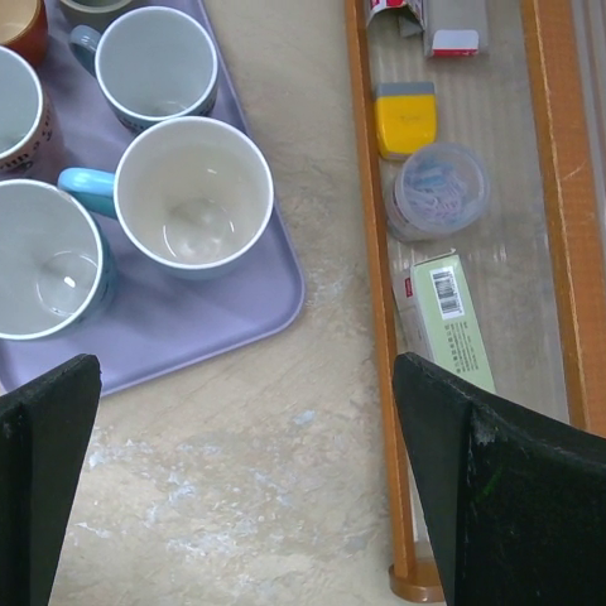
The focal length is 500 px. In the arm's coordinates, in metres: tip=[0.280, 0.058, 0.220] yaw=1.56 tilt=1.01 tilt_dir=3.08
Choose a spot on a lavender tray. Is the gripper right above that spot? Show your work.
Lavender tray: at (163, 325)
Going straight down, the gripper lands at: (224, 364)
Offset right in the picture ~ -0.044 m
Offset up in the picture ~ 0.028 m
Picture right, in the arm's axes = (cos(yaw), sin(yaw)) = (cos(1.56), sin(1.56)) = (0.011, 1.000)
Picture up, in the arm's axes = (-sin(yaw), cos(yaw)) = (-1.000, 0.011)
Move = offset right * picture right + offset up * picture up = -0.044 * (0.011, 1.000) + 0.028 * (-1.000, 0.011) = (-0.028, -0.044) m
Target = tip + move = (0.280, 0.058) + (-0.028, -0.044) = (0.252, 0.014) m
Distance to move = sqrt((-0.028)**2 + (-0.044)**2) = 0.052 m
Lined up (within 0.02 m)? 0.052 >= 0.02, so no
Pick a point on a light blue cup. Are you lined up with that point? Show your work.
Light blue cup: at (188, 192)
Going straight down, the gripper lands at: (224, 364)
Offset right in the picture ~ -0.026 m
Offset up in the picture ~ 0.115 m
Picture right, in the arm's axes = (cos(yaw), sin(yaw)) = (cos(1.56), sin(1.56)) = (0.011, 1.000)
Picture up, in the arm's axes = (-sin(yaw), cos(yaw)) = (-1.000, 0.011)
Move = offset right * picture right + offset up * picture up = -0.026 * (0.011, 1.000) + 0.115 * (-1.000, 0.011) = (-0.115, -0.025) m
Target = tip + move = (0.280, 0.058) + (-0.115, -0.025) = (0.165, 0.033) m
Distance to move = sqrt((-0.115)**2 + (-0.025)**2) = 0.118 m
Lined up (within 0.02 m)? 0.118 >= 0.02, so no
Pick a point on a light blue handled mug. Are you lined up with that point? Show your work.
Light blue handled mug: at (153, 62)
Going straight down, the gripper lands at: (224, 364)
Offset right in the picture ~ -0.048 m
Offset up in the picture ~ 0.187 m
Picture right, in the arm's axes = (cos(yaw), sin(yaw)) = (cos(1.56), sin(1.56)) = (0.011, 1.000)
Picture up, in the arm's axes = (-sin(yaw), cos(yaw)) = (-1.000, 0.011)
Move = offset right * picture right + offset up * picture up = -0.048 * (0.011, 1.000) + 0.187 * (-1.000, 0.011) = (-0.188, -0.046) m
Target = tip + move = (0.280, 0.058) + (-0.188, -0.046) = (0.092, 0.012) m
Distance to move = sqrt((-0.188)**2 + (-0.046)**2) = 0.194 m
Lined up (within 0.02 m)? 0.194 >= 0.02, so no
